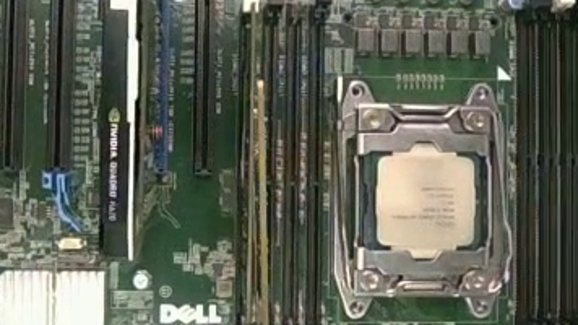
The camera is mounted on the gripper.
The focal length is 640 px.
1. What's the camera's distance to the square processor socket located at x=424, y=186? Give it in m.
about 0.275 m
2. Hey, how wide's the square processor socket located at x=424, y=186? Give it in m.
about 0.043 m
